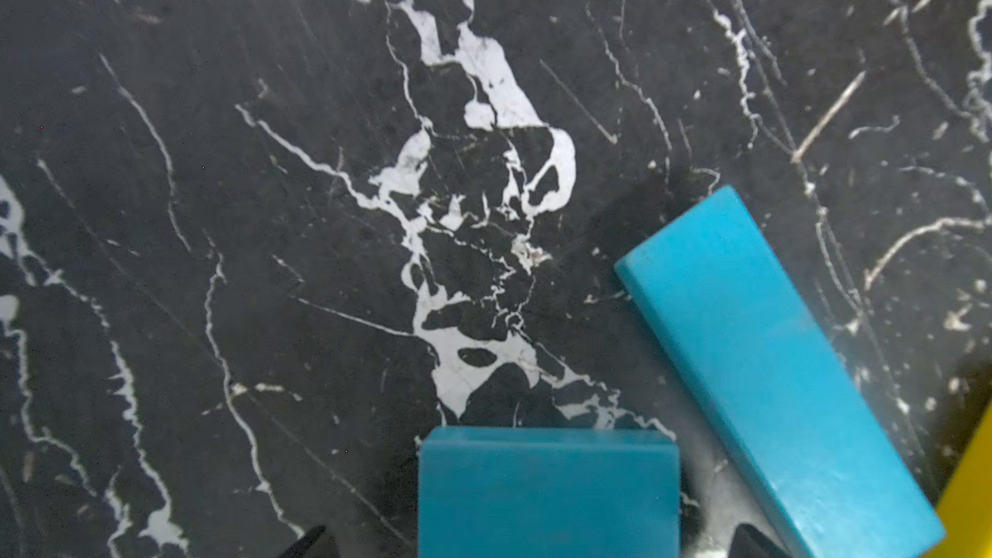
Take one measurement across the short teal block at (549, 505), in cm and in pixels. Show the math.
Actual span: about 5.9 cm
Endpoints: (418, 504), (680, 507)
Span in pixels = sqrt((680 - 418)^2 + (507 - 504)^2) = 262 px
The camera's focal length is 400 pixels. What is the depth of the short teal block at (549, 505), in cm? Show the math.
Distance = focal length * actual span / span in pixels = 400 * 5.9 / 262 = 9.0 cm
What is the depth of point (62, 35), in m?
0.105
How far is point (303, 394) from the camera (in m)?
0.104
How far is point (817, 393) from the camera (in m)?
0.089
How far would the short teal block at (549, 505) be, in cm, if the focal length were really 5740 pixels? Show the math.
Distance = focal length * actual span / span in pixels = 5740 * 5.9 / 262 = 129.3 cm
